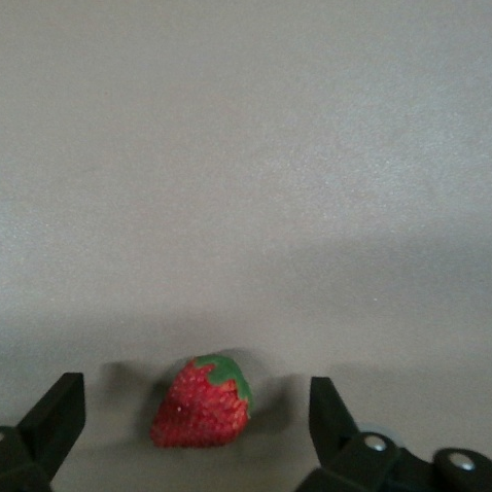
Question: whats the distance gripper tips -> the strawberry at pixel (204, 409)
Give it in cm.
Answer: approx. 3 cm

